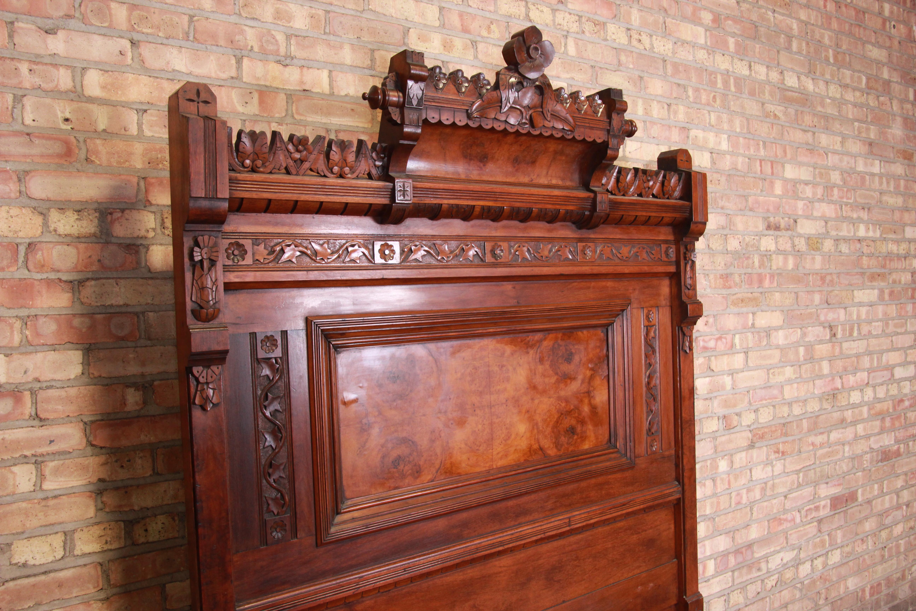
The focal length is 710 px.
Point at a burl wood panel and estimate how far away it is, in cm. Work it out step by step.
Pixel: (466, 406)
Opposite edges: (340, 430), (605, 380)
Apparent span = √((605 − 340)² + (430 − 380)²) = 270 px
Real span ≈ 57.8 cm
Depth = focal length × real span / apparent span = 710 × 57.8 / 270 = 152.0 cm
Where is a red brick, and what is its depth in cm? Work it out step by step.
Pixel: (71, 44)
Opposite edges: (13, 36), (130, 53)
Apparent span = √((130 − 13)² + (53 − 36)²) = 118 px
Real span ≈ 22.7 cm
Depth = focal length × real span / apparent span = 710 × 22.7 / 118 = 136.6 cm
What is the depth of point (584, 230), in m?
1.66
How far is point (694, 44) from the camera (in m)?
2.22
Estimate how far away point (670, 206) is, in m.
1.76
